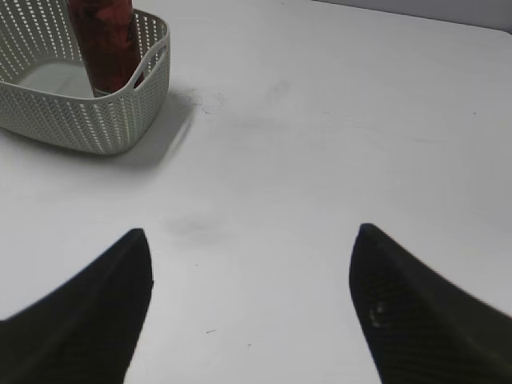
> Compared with the jaws, is the basket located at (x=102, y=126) on the left or the right? Format: JSON
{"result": "left"}
> How far does the hand have to reach forward to get level with the basket in centimetres? Format: JSON
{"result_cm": 24.8}
